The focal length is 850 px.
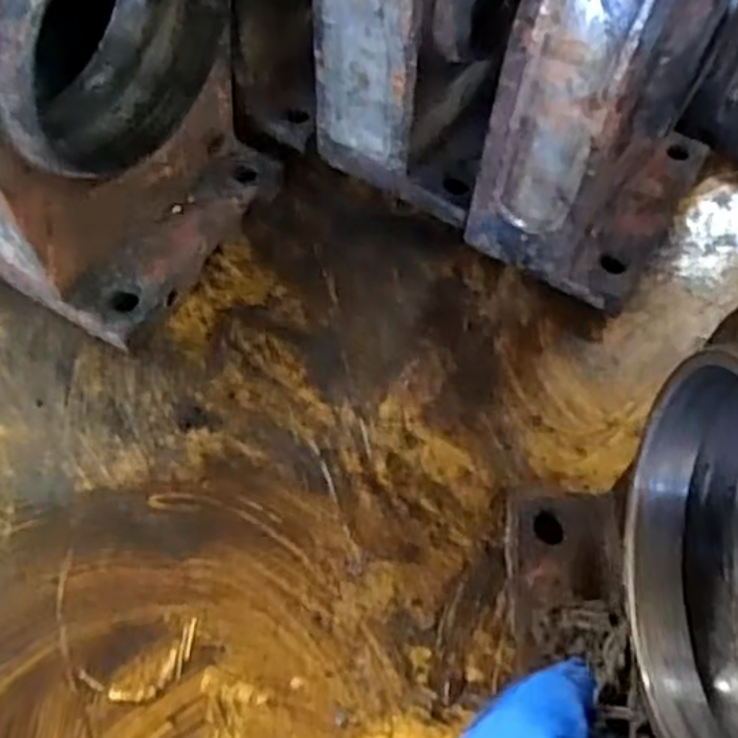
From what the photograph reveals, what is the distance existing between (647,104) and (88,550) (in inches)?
17.60

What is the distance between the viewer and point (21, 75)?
428mm

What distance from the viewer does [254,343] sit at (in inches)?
24.73

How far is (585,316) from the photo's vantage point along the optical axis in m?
0.668

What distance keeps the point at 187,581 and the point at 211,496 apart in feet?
0.189

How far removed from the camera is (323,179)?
727mm

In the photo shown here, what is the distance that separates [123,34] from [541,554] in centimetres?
45.4

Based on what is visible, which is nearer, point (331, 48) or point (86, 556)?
point (86, 556)

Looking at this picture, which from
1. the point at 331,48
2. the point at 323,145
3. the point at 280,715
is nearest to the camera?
the point at 280,715

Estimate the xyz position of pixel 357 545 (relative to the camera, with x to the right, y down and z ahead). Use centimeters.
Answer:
(-0.8, 11.5, 55.8)

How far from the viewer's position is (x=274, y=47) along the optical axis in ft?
2.292

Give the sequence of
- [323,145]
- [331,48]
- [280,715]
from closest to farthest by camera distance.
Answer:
[280,715] → [331,48] → [323,145]

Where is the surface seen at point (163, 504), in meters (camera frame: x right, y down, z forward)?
(-0.136, 0.089, 0.561)

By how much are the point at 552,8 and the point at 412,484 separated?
1.024ft

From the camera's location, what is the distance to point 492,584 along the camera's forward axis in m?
0.555

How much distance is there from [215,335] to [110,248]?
10.0cm

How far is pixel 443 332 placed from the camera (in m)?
0.653

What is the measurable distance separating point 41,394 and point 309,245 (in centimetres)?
23.5

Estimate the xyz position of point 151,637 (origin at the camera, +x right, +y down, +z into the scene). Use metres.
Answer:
(-0.132, 0.162, 0.518)

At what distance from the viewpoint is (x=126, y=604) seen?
1.725ft

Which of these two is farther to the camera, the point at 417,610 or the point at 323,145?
the point at 323,145

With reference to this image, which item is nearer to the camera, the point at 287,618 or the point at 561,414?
the point at 287,618

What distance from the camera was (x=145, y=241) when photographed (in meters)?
0.633
